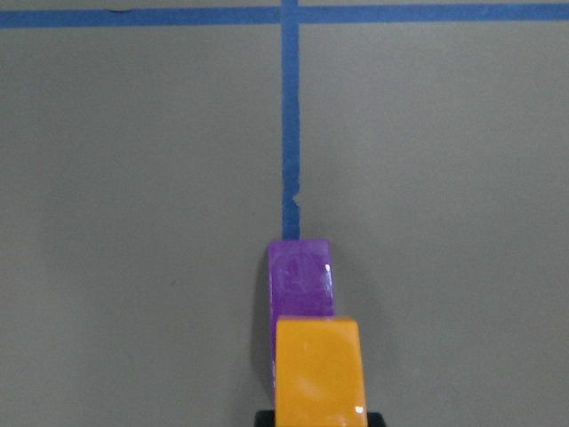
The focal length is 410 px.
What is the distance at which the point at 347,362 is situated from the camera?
0.495ft

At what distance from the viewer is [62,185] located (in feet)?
0.746

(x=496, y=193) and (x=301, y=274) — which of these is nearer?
(x=301, y=274)

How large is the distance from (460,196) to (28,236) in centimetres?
23.9

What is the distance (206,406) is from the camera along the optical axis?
0.222 m

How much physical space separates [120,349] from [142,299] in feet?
0.096

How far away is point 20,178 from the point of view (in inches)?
8.96

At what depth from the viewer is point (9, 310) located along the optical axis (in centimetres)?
22.5

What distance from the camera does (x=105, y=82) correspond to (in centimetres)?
22.9

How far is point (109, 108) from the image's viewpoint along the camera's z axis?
22.9 cm

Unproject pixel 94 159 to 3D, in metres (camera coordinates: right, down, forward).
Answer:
(-0.106, -0.029, 0.228)

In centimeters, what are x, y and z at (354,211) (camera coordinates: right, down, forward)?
(3.8, -0.1, 22.6)

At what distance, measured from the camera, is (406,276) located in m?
0.225

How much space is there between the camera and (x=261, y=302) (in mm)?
224

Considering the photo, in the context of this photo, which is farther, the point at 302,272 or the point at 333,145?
the point at 333,145

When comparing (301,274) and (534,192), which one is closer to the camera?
(301,274)

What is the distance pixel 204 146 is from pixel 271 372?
0.129 meters

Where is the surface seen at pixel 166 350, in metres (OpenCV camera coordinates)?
(-0.065, 0.075, 0.224)

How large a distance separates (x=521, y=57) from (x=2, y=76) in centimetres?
29.1

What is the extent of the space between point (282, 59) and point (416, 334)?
6.65 inches

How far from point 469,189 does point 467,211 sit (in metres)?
0.012
